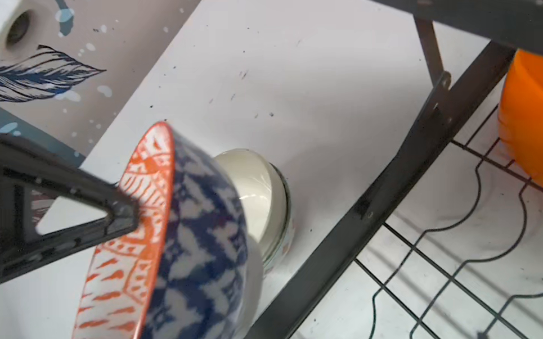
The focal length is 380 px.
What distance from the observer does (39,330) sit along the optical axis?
1.720ft

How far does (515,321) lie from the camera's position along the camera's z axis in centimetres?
25.6

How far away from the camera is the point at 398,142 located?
0.367 metres

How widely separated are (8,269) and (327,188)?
26.8 cm

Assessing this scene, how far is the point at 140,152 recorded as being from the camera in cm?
19.5

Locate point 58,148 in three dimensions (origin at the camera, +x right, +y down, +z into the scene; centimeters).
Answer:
(-37.2, -3.8, 69.6)

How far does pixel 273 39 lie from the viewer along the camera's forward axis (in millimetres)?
549

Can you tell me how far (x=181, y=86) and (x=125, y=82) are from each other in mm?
184

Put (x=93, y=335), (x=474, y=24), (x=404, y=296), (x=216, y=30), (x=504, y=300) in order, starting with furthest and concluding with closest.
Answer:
(x=216, y=30)
(x=404, y=296)
(x=504, y=300)
(x=93, y=335)
(x=474, y=24)

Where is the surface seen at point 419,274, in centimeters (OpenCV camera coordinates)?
(11.9, 7.8, 30.2)

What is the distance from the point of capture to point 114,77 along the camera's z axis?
28.43 inches

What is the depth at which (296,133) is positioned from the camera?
0.444 m

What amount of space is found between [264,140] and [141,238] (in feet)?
0.885

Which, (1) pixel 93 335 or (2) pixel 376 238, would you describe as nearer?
(1) pixel 93 335

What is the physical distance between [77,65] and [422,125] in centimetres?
61.5

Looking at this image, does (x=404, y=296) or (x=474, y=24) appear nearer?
(x=474, y=24)

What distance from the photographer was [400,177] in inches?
11.63

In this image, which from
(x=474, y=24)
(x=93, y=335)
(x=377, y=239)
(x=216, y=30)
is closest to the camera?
(x=474, y=24)

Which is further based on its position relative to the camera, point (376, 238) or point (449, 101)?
point (376, 238)

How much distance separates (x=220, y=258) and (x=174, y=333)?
0.080 feet

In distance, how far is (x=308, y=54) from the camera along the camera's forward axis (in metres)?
0.497

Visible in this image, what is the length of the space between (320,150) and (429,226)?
143mm

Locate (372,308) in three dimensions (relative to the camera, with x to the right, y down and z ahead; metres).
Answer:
(0.083, 0.105, 0.311)
